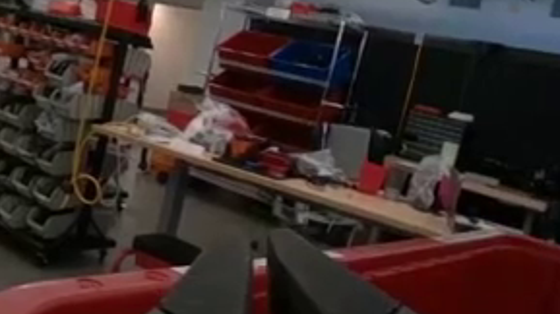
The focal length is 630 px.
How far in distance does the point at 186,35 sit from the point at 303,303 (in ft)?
16.771

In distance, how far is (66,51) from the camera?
312.9 cm

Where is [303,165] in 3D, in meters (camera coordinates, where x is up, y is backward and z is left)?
(-0.036, -2.582, -0.085)

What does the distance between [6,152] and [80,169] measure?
526mm

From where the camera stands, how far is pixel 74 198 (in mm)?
3063

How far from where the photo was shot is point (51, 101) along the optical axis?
312.2cm

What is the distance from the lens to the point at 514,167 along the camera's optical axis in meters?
3.476

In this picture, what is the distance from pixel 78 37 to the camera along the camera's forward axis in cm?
309.4

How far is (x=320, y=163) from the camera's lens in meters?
2.597

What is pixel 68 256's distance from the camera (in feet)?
10.157

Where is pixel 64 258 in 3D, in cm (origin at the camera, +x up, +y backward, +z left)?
(-51.5, -306.0, 108.8)

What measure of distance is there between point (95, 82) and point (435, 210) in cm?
172.3

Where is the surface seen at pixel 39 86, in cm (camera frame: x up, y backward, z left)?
(37.1, -316.4, 126.3)

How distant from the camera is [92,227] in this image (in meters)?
3.194

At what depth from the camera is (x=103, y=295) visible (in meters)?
0.177
